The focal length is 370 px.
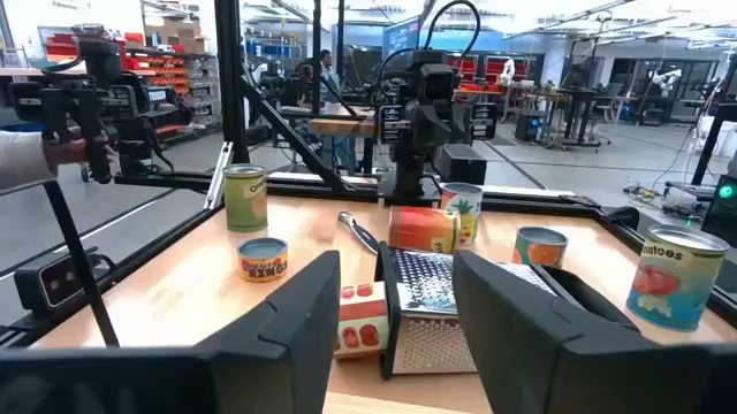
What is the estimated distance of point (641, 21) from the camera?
453.4cm

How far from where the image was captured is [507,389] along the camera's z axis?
0.256 feet

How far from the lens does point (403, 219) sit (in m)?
0.54

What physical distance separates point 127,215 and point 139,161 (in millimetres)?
2432

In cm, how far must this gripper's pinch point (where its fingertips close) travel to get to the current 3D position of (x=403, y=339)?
21.6

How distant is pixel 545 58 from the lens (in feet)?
16.23

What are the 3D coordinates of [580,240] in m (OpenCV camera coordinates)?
(0.356, 0.060, 0.621)

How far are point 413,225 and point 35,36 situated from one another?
4.34m

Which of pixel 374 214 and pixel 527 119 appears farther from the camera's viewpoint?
pixel 527 119

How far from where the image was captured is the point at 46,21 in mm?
3328

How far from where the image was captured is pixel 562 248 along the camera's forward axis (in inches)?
18.65

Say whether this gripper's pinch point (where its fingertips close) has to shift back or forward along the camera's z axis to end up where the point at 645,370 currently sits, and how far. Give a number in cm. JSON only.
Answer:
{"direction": "back", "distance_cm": 6.5}

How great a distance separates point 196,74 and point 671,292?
499.3 cm

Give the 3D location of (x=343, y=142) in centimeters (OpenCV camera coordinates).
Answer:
(-15.5, -40.8, 241.5)

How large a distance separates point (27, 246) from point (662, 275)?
3111 mm

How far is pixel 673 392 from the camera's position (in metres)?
0.04

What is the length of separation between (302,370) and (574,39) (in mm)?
5745

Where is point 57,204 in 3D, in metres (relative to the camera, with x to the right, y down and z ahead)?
(-0.203, -0.001, 0.241)

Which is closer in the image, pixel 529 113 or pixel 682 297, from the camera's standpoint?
pixel 682 297

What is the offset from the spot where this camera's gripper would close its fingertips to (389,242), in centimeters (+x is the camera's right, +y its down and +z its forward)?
(2.1, 3.5, 43.6)

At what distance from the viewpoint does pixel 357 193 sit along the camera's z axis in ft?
2.53

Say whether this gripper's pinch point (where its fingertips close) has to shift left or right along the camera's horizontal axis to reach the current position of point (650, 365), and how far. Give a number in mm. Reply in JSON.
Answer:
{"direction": "right", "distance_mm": 23}

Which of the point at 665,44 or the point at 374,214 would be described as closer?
the point at 374,214

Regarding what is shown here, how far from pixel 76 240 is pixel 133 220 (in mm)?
2973

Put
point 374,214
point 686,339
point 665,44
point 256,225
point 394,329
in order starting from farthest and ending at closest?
point 665,44 → point 374,214 → point 256,225 → point 686,339 → point 394,329

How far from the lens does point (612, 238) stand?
25.01 inches

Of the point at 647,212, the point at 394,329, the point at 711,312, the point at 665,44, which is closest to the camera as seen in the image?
the point at 394,329
